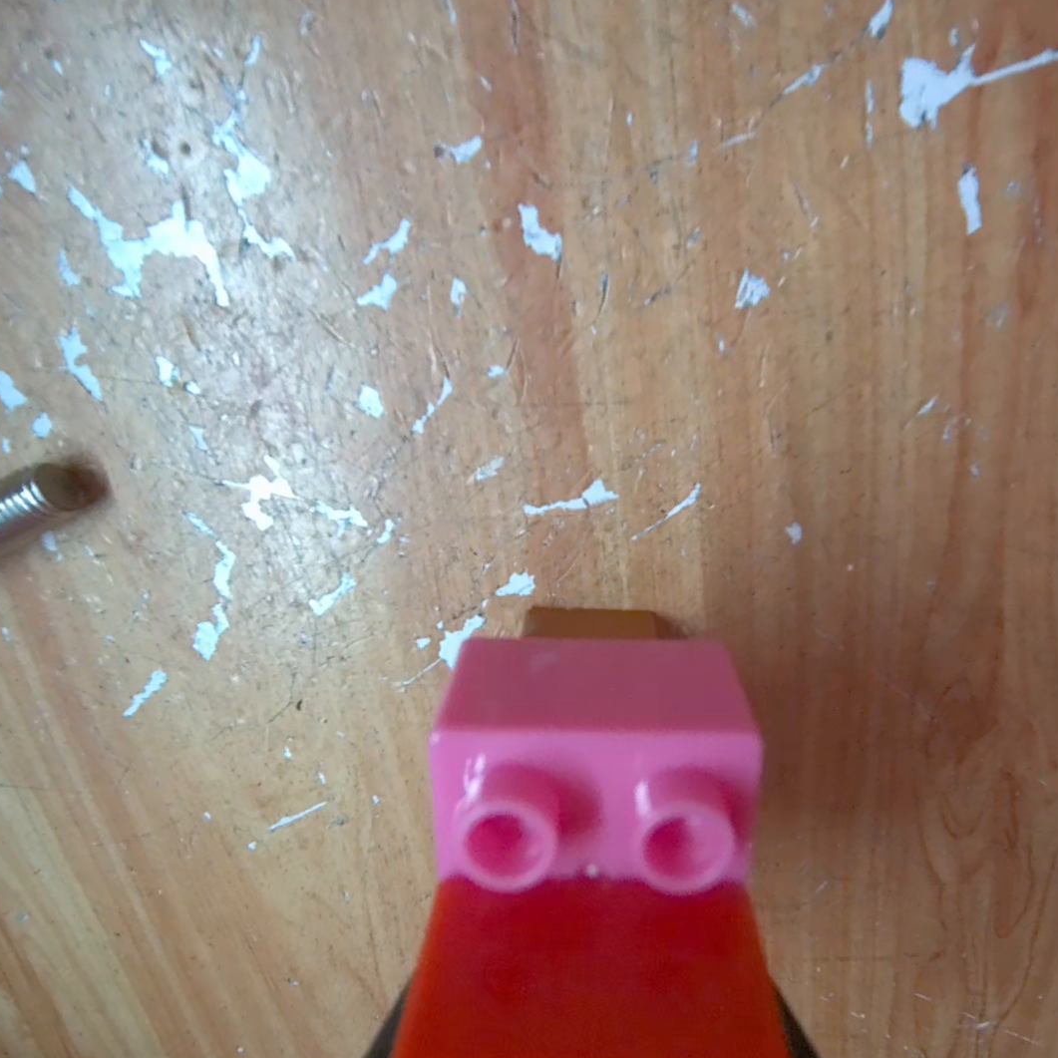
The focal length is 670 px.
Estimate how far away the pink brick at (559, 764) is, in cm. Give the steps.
Physical size ~ 3.4 cm
Edge pixels: (431, 763), (761, 767)
Size in the image = sqrt((761 - 431)**2 + (767 - 763)**2) = 330 px
Depth = focal length * physical size / size in the image = 670 * 3.4 / 330 = 6.9 cm
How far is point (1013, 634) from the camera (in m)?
0.161
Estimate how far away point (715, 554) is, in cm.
15.9
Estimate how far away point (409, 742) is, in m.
0.182
